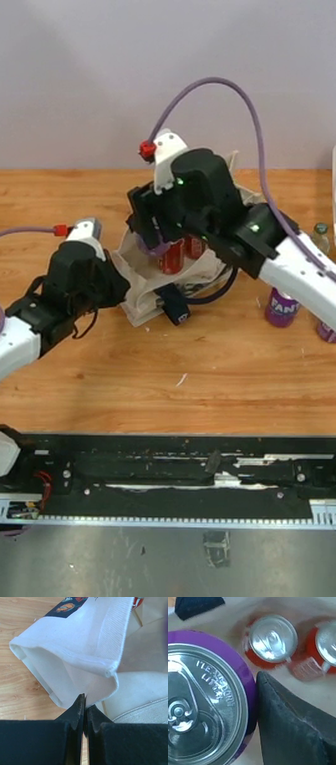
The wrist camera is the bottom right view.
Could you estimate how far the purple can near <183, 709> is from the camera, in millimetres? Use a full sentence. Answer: From the viewpoint of this photo, the purple can near <183, 709> is 126 mm away.
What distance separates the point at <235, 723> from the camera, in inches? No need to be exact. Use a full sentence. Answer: The point at <235, 723> has a depth from the camera of 5 in.
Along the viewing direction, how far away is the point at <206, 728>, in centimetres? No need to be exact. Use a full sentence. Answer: The camera sees the point at <206, 728> at a depth of 13 cm.
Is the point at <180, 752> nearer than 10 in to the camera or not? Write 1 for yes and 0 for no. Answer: 1
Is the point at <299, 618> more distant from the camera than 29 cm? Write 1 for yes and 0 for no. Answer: 1
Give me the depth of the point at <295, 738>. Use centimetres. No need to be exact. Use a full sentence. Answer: The depth of the point at <295, 738> is 9 cm.
